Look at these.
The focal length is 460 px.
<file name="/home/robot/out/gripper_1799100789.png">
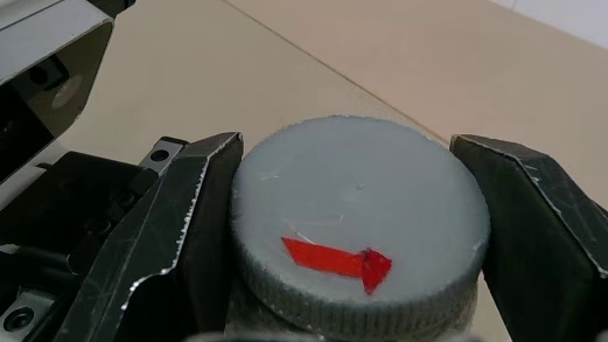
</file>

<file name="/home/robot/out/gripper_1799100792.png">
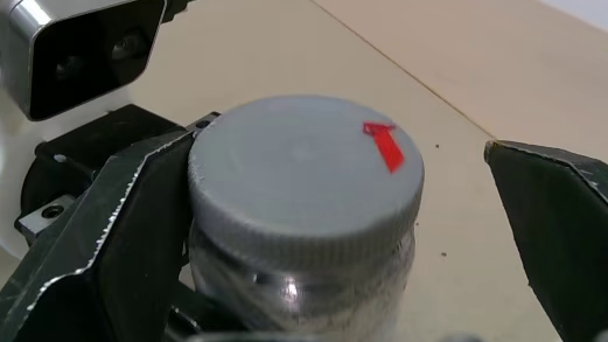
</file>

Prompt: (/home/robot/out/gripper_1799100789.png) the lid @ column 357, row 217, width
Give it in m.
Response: 0.043 metres

